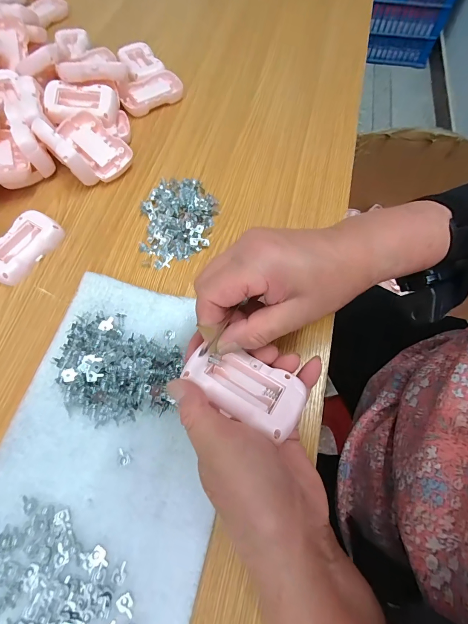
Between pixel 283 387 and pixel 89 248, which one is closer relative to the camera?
pixel 283 387

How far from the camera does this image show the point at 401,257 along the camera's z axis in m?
0.221

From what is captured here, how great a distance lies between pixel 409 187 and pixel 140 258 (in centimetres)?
101.6

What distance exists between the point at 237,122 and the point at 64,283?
0.310 metres

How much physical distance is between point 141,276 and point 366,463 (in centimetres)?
30.5

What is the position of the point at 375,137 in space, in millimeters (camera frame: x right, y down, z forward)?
(395, -489, 875)

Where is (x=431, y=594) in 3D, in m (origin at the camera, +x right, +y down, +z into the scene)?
(0.136, 0.195, 0.216)

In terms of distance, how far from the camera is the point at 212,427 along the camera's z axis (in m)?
0.183

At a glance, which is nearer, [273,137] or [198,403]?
[198,403]

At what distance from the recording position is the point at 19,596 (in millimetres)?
222

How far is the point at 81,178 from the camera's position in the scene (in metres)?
0.370

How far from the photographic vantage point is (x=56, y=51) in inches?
16.13

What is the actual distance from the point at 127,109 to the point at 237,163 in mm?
183

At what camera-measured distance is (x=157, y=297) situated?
1.034 ft

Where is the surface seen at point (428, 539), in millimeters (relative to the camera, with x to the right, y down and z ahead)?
(142, 166, 228)

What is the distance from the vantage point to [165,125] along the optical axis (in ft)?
1.421

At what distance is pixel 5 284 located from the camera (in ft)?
1.093

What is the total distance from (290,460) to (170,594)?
0.429ft

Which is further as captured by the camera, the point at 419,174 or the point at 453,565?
the point at 419,174

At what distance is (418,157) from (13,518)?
1.161 m

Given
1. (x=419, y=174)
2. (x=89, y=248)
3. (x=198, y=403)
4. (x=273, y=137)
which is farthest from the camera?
(x=419, y=174)

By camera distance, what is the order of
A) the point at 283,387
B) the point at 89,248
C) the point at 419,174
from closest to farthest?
1. the point at 283,387
2. the point at 89,248
3. the point at 419,174

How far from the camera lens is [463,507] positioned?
21.9cm
